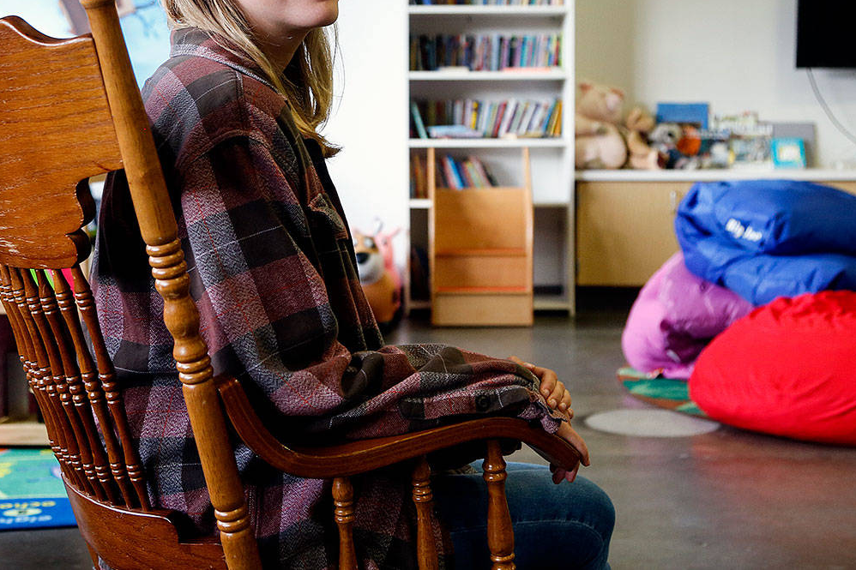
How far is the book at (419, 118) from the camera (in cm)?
498.4
